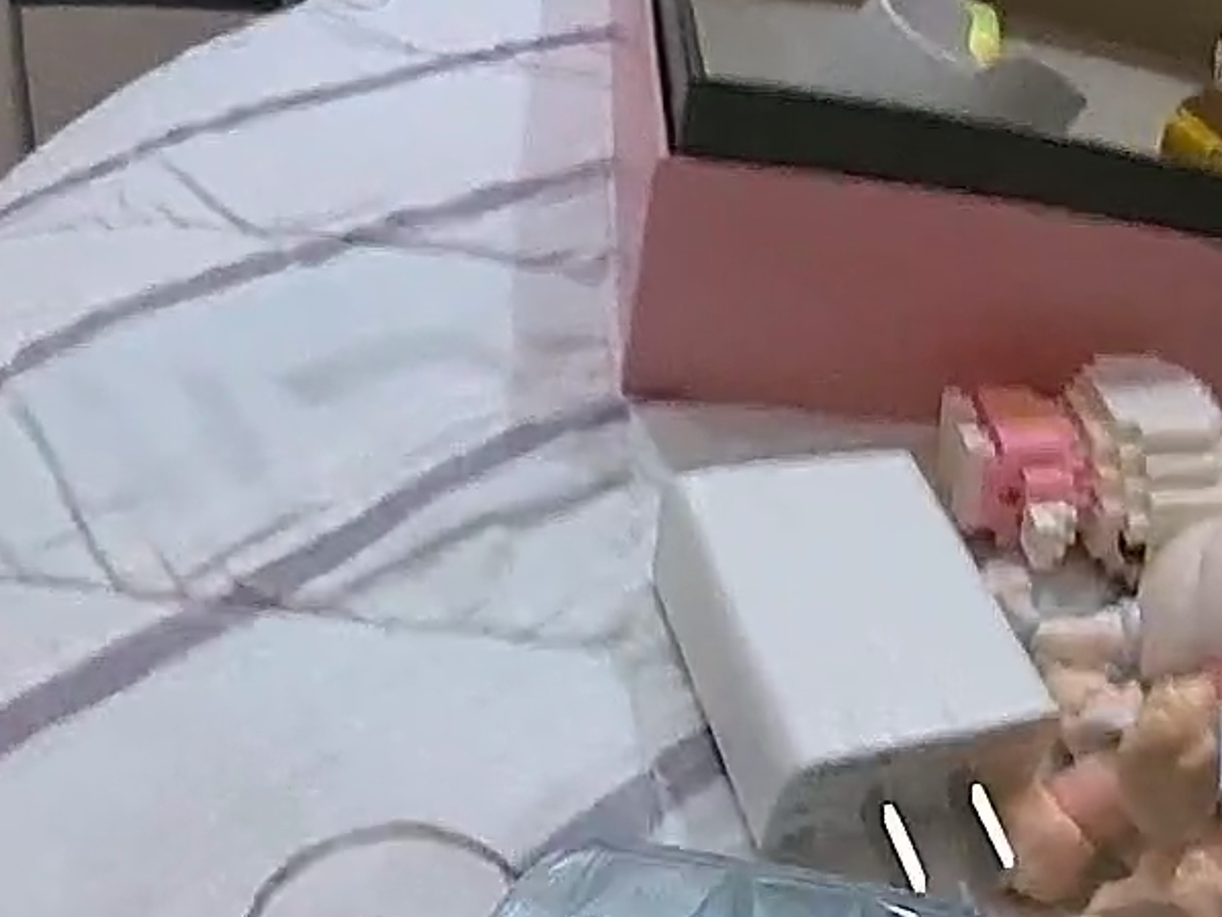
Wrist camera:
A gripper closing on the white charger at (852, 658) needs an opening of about 0.041 m.
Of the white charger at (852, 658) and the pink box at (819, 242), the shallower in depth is the white charger.
